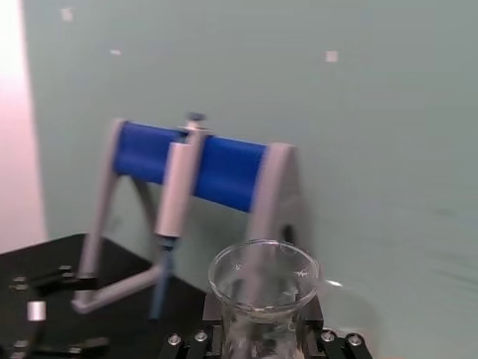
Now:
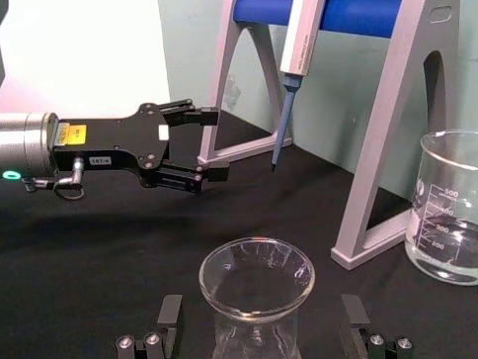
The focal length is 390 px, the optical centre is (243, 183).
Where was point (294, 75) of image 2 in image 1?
[170, 237]
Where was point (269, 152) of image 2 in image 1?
[150, 289]
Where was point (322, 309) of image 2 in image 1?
out of view
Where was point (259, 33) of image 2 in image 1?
[137, 179]
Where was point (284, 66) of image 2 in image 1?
[161, 228]
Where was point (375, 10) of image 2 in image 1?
[238, 189]
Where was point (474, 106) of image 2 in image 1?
[324, 256]
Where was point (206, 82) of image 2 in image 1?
[85, 207]
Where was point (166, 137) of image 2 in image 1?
[39, 317]
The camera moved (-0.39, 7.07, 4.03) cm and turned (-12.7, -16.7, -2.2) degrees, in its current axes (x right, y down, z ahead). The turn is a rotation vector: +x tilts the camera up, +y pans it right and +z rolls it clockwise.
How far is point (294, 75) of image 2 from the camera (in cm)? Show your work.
Same point in image 1: (170, 237)
Lens distortion: small
Corrected for the turn = (170, 237) rotated by (12.7, 16.7, 2.2) degrees = (285, 149)
Shift in y = 149 − 75 = 74 px
Pixels from centre = 149 − 183 = -34 px
Depth = (focal length × move down − pixels from centre × move ahead) ÷ shift = (390 × 7.07 − (-34) × 4.03) ÷ 74 = (2757.3 − (-137.02)) ÷ 74 = 2894.32 ÷ 74 = 39.1 cm
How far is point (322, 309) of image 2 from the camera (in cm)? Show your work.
Same point in image 1: out of view, so can't triangulate
Depth by eye ≈ 32.9 cm
